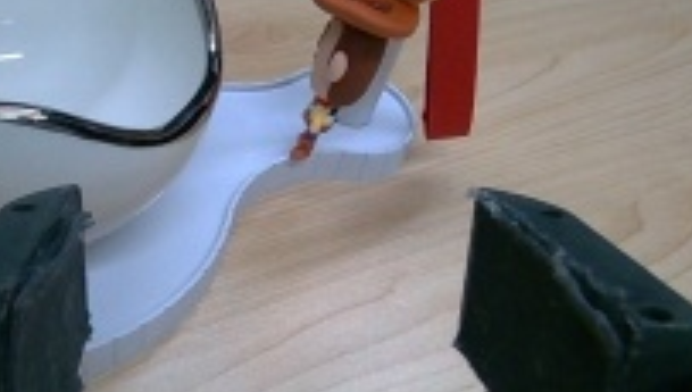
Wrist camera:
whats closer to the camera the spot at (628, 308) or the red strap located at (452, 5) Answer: Pretty sure it's the spot at (628, 308).
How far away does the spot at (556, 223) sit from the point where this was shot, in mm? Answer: 95 millimeters from the camera.
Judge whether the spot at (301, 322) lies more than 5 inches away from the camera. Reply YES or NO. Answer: YES
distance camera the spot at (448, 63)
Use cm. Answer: That's 28.5 centimeters.
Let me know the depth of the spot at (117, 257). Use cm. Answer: I'd estimate 23.2 centimeters.
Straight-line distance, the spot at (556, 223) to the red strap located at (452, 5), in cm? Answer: Somewhere around 18.6 centimeters.
